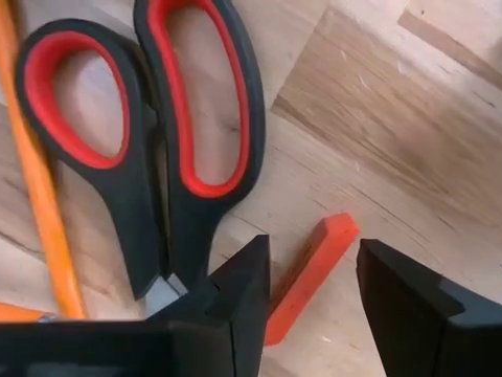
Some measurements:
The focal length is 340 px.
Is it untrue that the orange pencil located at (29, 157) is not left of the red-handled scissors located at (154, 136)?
yes
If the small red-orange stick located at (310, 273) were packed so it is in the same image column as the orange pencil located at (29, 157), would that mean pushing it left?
yes
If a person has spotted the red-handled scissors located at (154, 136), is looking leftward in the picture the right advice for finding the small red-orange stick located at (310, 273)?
no
